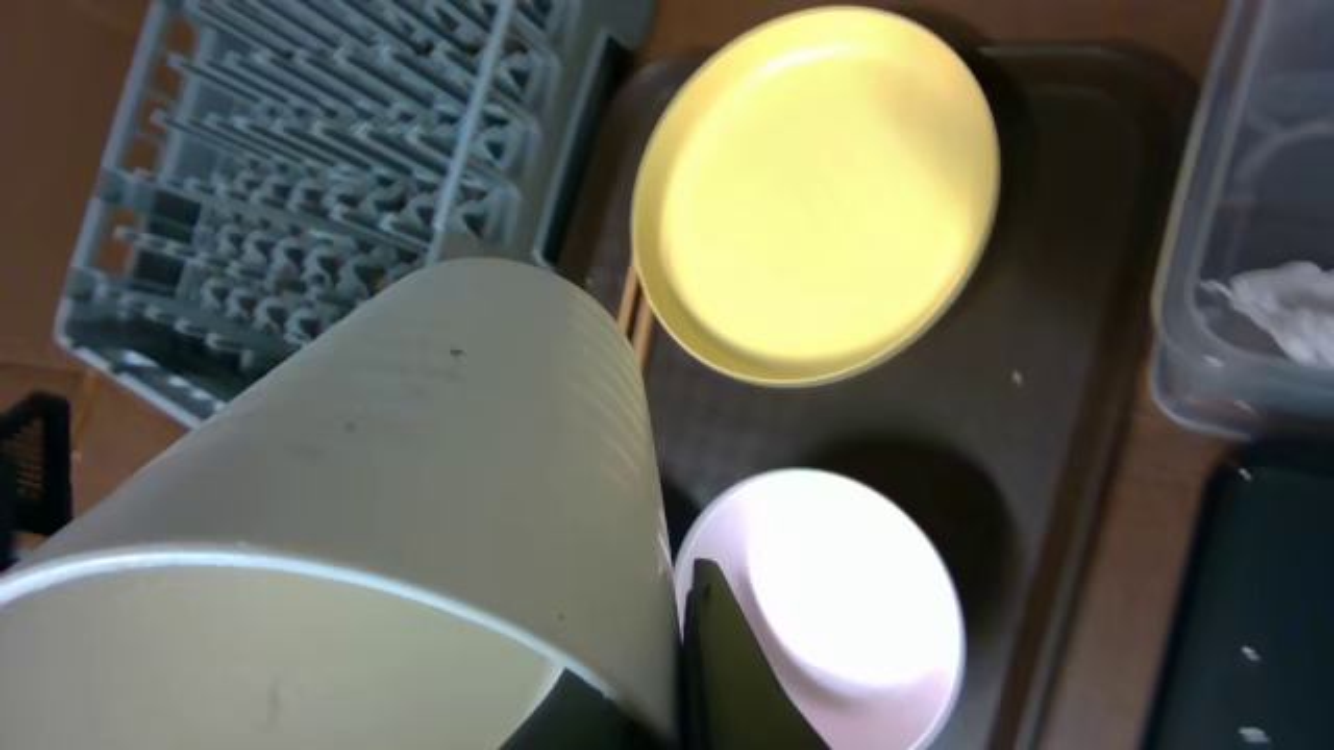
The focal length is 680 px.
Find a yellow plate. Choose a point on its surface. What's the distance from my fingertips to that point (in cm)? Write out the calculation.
Where the fingertips would meet: at (659, 620), depth ≈ 9.5 cm
Yellow plate: at (818, 186), depth ≈ 34.9 cm
Ahead = object depth - fingertip depth = 34.9 - 9.5 = 25.4 cm
Right of the fingertips ≈ 8.1 cm
Down from the fingertips ≈ -13.1 cm
Total distance = sqrt(ahead^2 + right^2 + down^2) = sqrt(25.4^2 + 8.1^2 + (-13.1)^2) = 29.7 cm
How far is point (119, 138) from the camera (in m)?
0.61
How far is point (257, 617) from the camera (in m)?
0.10
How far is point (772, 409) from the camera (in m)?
0.35
